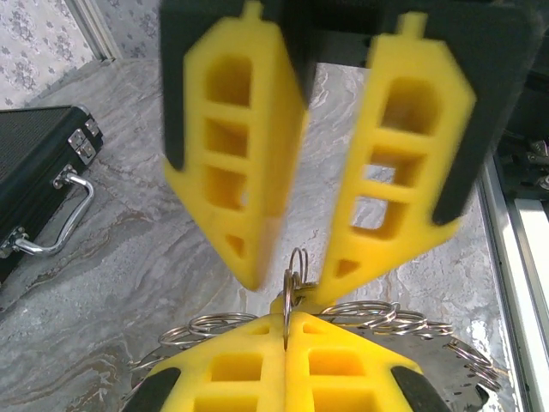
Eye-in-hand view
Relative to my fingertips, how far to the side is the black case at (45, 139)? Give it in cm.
left by 27.3 cm
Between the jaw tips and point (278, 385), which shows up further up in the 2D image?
the jaw tips
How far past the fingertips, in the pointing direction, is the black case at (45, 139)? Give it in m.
roughly 0.306 m
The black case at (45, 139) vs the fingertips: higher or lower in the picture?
higher
